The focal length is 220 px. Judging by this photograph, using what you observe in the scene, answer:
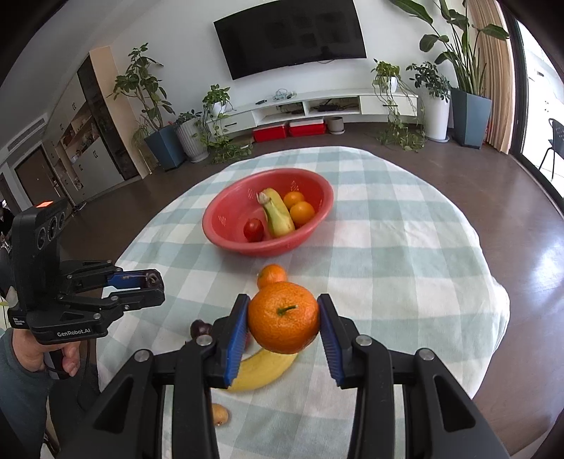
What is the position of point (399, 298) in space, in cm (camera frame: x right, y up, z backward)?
(13.1, -6.0, -21.2)

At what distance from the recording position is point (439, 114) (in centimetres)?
123.8

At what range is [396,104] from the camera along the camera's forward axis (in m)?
1.338

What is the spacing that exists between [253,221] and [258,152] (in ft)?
5.890

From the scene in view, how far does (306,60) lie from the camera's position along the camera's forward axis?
1471 mm

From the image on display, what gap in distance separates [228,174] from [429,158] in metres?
1.543

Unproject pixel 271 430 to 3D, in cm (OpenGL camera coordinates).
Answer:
(-1.0, -17.3, -14.7)

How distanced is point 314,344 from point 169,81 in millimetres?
2864

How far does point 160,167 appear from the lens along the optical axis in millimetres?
2634

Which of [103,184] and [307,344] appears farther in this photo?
[103,184]

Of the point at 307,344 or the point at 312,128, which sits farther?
the point at 312,128

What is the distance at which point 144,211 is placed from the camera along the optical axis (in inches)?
69.39

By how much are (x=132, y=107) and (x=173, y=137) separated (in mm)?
1086

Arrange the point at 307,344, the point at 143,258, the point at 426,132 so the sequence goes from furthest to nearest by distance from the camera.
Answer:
the point at 426,132
the point at 143,258
the point at 307,344

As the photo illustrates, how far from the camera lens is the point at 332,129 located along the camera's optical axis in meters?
1.826

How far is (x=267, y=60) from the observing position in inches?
59.61

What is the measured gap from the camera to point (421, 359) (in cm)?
6.2

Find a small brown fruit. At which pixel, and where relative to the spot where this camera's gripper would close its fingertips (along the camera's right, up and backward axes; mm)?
(219, 413), offset (-61, -122, -23)
